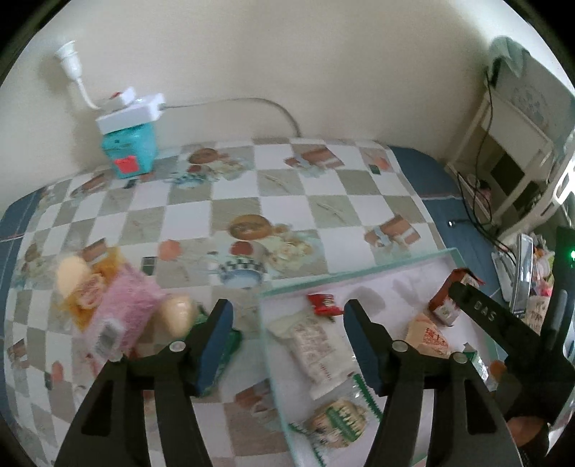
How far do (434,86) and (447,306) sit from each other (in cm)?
45.3

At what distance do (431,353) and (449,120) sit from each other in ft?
1.79

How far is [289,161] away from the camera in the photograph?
345 mm

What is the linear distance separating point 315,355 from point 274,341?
4.2 centimetres

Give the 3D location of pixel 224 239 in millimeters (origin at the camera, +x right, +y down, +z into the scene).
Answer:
(-73, -8, 254)

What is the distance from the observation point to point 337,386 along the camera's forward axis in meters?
0.18

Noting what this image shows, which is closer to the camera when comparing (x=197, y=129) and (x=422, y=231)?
(x=422, y=231)

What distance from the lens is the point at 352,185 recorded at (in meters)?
0.34

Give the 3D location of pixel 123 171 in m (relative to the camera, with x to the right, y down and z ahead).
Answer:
(-0.273, -0.126, 0.280)

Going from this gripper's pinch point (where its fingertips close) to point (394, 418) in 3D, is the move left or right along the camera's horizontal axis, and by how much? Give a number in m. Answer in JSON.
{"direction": "right", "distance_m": 0.030}

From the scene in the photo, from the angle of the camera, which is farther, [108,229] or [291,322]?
[108,229]

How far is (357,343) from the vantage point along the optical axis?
0.09m

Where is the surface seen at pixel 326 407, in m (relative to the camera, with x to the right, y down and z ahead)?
(0.035, 0.141, 0.154)

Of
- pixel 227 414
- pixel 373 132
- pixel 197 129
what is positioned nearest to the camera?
pixel 227 414

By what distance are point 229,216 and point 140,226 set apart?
12.7 centimetres

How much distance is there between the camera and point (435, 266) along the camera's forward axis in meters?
0.27

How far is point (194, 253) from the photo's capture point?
0.789ft

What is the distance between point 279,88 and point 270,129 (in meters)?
0.08

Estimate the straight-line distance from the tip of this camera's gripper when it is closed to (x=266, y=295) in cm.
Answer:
7.6

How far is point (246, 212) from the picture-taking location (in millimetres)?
280

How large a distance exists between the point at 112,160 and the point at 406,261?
1.479ft

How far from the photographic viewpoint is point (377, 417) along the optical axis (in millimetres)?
150

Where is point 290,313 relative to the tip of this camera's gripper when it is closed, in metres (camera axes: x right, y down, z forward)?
(0.004, 0.032, 0.084)

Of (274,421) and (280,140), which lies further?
(280,140)

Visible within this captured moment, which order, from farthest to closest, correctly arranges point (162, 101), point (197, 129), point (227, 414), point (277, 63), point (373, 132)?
point (373, 132), point (197, 129), point (277, 63), point (162, 101), point (227, 414)

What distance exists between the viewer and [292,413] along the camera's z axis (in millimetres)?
161

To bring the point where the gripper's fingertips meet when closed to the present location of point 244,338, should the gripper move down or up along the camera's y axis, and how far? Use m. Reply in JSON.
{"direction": "down", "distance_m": 0.055}
